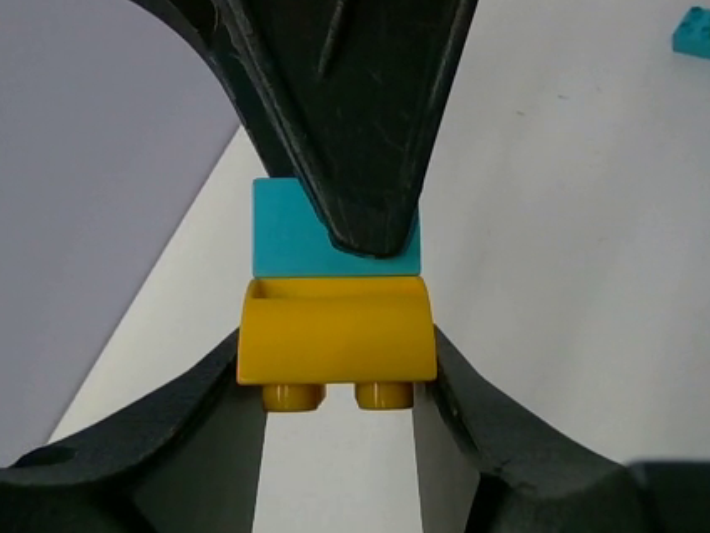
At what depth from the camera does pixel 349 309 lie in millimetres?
116

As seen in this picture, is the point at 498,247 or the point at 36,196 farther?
the point at 36,196

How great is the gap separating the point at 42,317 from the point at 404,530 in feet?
1.184

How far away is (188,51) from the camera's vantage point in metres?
0.630

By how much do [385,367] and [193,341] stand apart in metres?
0.504

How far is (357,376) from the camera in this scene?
113 mm

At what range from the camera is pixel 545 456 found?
0.250 feet

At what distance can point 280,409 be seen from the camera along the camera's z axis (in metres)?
0.117

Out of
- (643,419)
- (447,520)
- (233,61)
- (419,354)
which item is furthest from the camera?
(643,419)

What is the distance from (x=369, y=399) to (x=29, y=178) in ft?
1.665

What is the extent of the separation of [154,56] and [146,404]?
56.9cm

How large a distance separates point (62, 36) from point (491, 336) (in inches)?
16.30

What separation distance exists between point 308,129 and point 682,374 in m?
0.376

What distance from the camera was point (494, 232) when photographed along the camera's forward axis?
0.514 metres

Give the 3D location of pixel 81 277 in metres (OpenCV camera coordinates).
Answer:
(-0.248, 0.010, 0.597)

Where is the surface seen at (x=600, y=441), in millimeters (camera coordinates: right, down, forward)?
(156, 111, 414)

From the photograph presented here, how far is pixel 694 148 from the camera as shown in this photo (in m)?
0.476

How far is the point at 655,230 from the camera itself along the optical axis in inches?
18.14

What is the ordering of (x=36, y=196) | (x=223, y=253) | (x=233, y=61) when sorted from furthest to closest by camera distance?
(x=223, y=253), (x=36, y=196), (x=233, y=61)

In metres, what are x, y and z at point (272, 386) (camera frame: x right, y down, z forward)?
(-0.015, 0.021, 0.117)

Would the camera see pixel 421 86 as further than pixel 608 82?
No

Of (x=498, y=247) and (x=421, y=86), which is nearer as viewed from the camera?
(x=421, y=86)

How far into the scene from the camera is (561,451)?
0.255 ft
